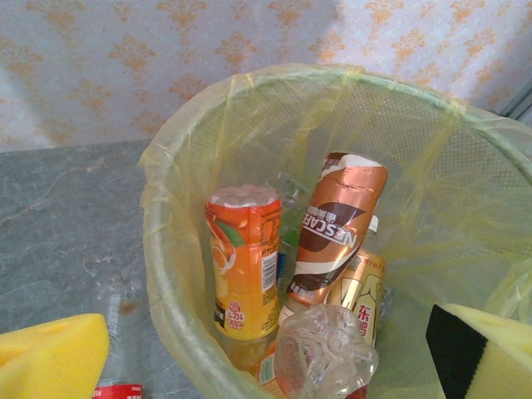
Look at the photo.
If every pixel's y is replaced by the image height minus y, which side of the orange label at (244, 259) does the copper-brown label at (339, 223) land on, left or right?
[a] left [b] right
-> b
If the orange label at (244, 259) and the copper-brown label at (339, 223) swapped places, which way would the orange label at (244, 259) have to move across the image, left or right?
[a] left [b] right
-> b
